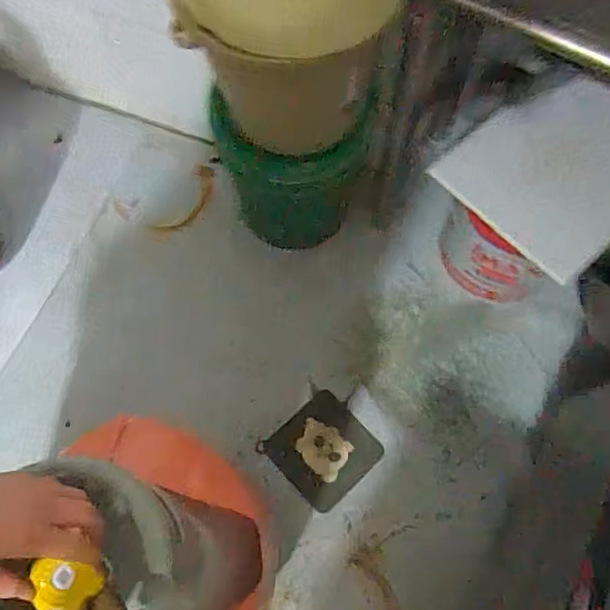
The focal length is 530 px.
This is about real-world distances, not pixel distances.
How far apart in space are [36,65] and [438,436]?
4.187 ft

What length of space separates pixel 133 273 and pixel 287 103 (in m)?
0.598

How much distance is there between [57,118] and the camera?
1333mm

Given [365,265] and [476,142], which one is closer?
[476,142]

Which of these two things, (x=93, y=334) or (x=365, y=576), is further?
(x=93, y=334)

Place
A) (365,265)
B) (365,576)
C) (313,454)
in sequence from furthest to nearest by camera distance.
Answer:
(365,265), (313,454), (365,576)

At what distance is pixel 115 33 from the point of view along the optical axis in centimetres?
117.6

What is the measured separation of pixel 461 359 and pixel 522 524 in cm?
35.7

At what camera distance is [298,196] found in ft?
4.304

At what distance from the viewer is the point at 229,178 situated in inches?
52.94

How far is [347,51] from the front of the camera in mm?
889

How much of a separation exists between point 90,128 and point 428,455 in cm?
113.3

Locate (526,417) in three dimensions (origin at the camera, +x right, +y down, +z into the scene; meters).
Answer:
(0.472, 0.239, 1.132)

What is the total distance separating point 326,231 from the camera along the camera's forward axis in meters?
1.334

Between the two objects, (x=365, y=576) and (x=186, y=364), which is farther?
(x=186, y=364)

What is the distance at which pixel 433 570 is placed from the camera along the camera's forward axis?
102.5 centimetres

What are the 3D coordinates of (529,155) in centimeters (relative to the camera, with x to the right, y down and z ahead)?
(44.7, -29.8, 106.0)

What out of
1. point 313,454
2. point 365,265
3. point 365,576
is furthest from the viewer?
point 365,265

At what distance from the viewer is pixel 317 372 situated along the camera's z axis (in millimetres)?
1274

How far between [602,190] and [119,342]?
1.166m

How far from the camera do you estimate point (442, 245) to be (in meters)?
1.257

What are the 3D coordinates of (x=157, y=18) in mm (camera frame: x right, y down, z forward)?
(-307, -594, 1103)

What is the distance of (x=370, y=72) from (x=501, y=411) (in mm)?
743
